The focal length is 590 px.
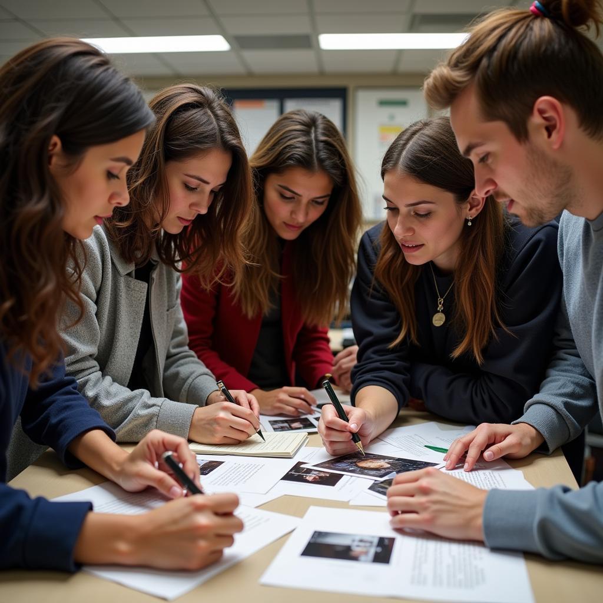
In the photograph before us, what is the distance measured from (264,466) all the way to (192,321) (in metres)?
0.78

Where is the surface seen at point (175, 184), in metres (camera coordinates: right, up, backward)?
(-0.30, 0.28, -1.41)

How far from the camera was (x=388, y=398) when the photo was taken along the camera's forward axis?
140 centimetres

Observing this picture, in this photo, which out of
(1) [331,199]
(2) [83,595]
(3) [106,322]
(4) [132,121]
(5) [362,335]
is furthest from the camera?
(1) [331,199]

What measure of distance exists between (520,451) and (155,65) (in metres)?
4.87

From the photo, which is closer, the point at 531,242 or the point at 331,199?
the point at 531,242

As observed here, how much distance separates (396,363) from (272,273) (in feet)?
1.71

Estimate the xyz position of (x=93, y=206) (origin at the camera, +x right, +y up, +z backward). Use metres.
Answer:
(-0.34, 0.15, -0.96)

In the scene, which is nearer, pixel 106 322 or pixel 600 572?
pixel 600 572

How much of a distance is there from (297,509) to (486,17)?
923 millimetres

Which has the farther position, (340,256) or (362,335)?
(340,256)

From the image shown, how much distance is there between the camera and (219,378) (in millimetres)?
1703

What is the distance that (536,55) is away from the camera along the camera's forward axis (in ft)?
3.10

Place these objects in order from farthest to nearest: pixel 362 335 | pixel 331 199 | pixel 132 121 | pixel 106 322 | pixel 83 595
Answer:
pixel 331 199, pixel 362 335, pixel 106 322, pixel 132 121, pixel 83 595

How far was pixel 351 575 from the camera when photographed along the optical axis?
0.76 meters

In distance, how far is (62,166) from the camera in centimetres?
90

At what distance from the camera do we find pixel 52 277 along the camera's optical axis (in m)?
0.85

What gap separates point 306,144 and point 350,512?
3.74ft

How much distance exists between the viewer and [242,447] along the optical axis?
1.23 m

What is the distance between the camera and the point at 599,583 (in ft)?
2.48

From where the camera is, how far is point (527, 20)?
99 cm

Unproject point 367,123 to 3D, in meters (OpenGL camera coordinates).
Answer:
(0.58, 1.57, -5.21)

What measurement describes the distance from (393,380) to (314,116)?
861mm
